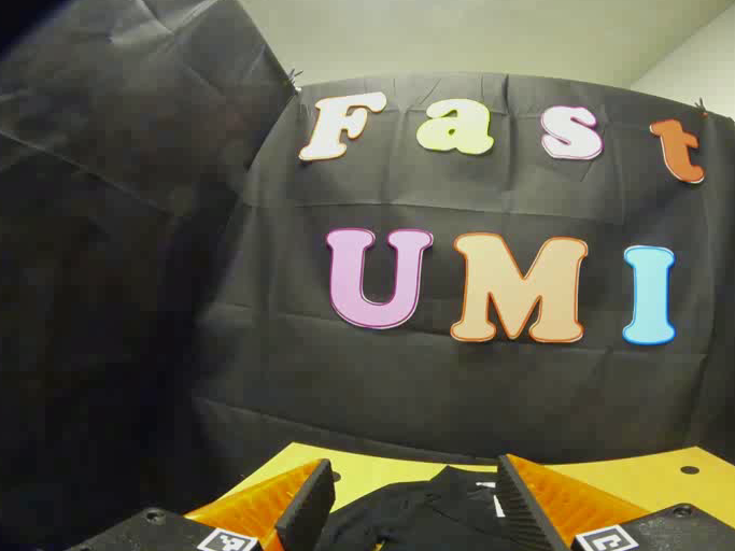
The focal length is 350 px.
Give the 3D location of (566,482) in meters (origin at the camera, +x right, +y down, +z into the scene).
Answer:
(0.074, 0.091, 0.091)

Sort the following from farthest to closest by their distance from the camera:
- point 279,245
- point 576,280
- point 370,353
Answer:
1. point 279,245
2. point 370,353
3. point 576,280

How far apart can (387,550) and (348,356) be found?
584mm

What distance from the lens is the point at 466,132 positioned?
90.7cm

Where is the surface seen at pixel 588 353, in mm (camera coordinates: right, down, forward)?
(523, 208, 670)

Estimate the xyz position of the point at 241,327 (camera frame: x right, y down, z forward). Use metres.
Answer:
(-0.368, 0.164, 0.930)

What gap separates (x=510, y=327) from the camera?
740mm

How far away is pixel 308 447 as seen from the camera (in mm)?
663

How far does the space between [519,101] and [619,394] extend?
1.016 metres

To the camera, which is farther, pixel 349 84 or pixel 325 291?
pixel 349 84

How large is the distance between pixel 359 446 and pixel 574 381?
58.5 centimetres

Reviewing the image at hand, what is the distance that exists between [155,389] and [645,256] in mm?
1304

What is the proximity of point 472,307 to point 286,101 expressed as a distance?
1.106 metres

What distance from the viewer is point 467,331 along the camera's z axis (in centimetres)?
77.3

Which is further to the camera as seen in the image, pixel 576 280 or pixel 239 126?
pixel 239 126

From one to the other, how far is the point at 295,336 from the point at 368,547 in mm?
659

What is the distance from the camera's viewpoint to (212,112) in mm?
786

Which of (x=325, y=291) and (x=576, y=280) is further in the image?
(x=325, y=291)

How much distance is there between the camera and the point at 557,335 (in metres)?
0.699

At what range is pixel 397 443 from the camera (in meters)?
0.775

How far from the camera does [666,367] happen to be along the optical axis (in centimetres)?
56.7

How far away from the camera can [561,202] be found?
762mm

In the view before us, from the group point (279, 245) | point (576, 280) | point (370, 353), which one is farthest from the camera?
point (279, 245)
